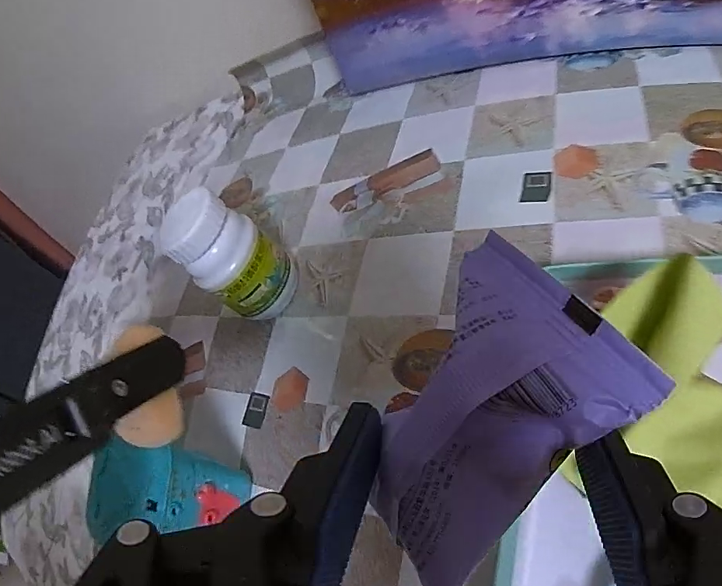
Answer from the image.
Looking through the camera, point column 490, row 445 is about 0.09 m away.
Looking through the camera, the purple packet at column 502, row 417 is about 0.09 m away.
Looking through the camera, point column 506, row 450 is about 0.09 m away.
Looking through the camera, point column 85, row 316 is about 0.55 m away.
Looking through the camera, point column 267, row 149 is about 0.49 m away.
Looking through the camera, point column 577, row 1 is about 0.30 m away.
